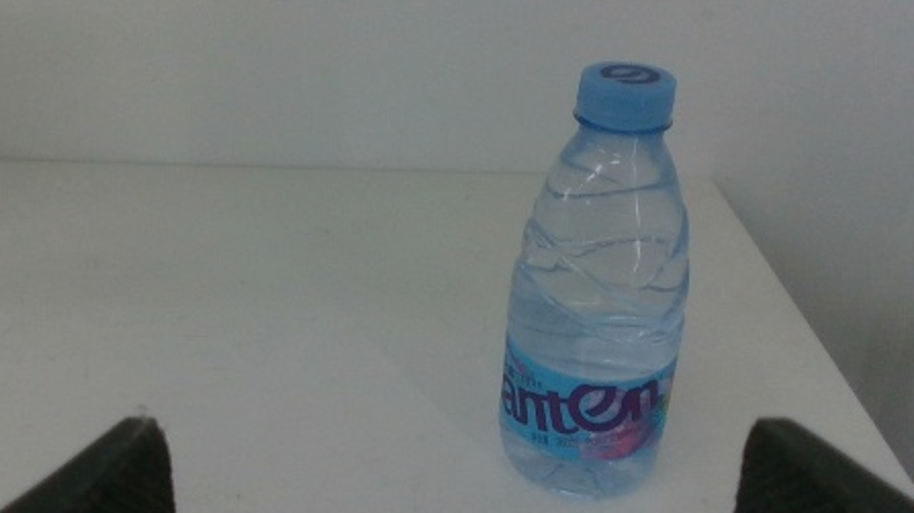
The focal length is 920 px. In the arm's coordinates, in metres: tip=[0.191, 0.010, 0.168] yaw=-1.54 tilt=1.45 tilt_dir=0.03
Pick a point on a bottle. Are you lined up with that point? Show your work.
Bottle: at (600, 274)
Where the gripper would land if lowered straight down: below the picture
Offset right in the picture ≈ 0.065 m
Offset up in the picture ≈ 0.192 m
Picture right, in the arm's axes = (cos(yaw), sin(yaw)) = (cos(-1.54), sin(-1.54)) = (0.031, -1.000)
Picture up, in the arm's axes = (-sin(yaw), cos(yaw)) = (1.000, 0.031)
Move = offset right × picture right + offset up × picture up = 0.065 × (0.031, -1.000) + 0.192 × (1.000, 0.031) = (0.194, -0.059) m
Target = tip + move = (0.191, 0.010) + (0.194, -0.059) = (0.385, -0.049) m
Distance to move = √(0.194² + (-0.059)²) = 0.203 m
Lined up (within 0.02 m)? 0.203 ≥ 0.02, so no
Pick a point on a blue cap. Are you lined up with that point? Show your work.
Blue cap: at (626, 90)
Where the gripper would land if lowered straight down: below the picture
Offset right in the picture ≈ 0.064 m
Offset up in the picture ≈ 0.199 m
Picture right, in the arm's axes = (cos(yaw), sin(yaw)) = (cos(-1.54), sin(-1.54)) = (0.031, -1.000)
Picture up, in the arm's axes = (-sin(yaw), cos(yaw)) = (1.000, 0.031)
Move = offset right × picture right + offset up × picture up = 0.064 × (0.031, -1.000) + 0.199 × (1.000, 0.031) = (0.201, -0.058) m
Target = tip + move = (0.191, 0.010) + (0.201, -0.058) = (0.392, -0.048) m
Distance to move = √(0.201² + (-0.058)²) = 0.209 m
Lined up (within 0.02 m)? 0.209 ≥ 0.02, so no
